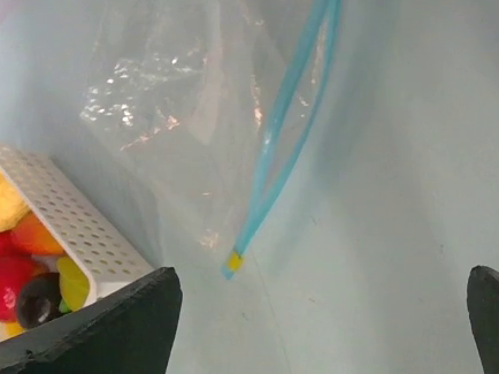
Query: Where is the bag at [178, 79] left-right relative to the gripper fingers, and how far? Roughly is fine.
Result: 0.14 metres to the left
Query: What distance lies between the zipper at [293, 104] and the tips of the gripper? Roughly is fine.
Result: ~0.28 metres
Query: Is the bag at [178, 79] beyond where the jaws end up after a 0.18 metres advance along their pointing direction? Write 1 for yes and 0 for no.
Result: 1
